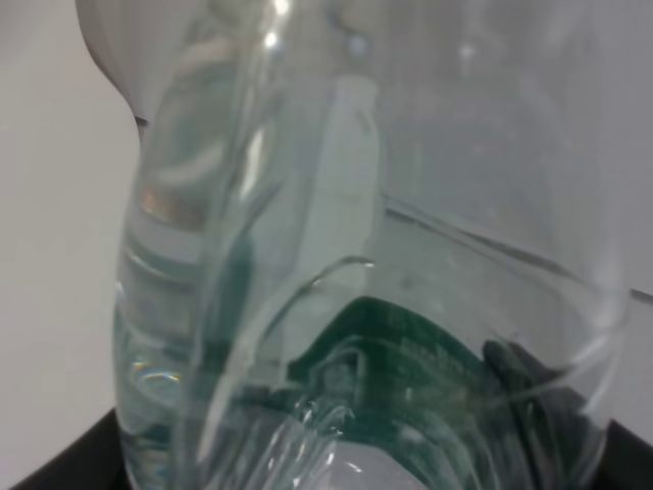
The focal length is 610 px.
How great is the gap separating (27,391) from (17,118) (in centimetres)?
11.9

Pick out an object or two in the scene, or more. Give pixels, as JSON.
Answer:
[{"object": "clear bottle", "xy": [337, 255]}, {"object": "clear drink", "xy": [195, 307]}]

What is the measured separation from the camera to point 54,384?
0.924 ft

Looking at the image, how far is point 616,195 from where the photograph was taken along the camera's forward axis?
0.24 meters

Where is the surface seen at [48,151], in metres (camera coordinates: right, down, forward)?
(-0.102, -0.036, 0.229)

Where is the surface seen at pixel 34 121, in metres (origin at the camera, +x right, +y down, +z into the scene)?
(-0.102, -0.044, 0.218)

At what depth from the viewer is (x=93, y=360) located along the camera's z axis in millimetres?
306

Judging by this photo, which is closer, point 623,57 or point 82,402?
point 623,57

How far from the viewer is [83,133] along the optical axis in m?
0.24

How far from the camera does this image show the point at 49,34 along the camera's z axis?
0.696ft

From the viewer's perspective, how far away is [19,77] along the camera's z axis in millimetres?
206

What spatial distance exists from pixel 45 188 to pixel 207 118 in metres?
0.08

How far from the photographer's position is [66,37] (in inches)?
8.66

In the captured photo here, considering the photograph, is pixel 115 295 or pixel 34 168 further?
pixel 115 295

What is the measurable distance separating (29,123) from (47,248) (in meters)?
0.05

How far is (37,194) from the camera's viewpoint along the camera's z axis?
231 millimetres

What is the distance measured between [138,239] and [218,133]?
61 millimetres
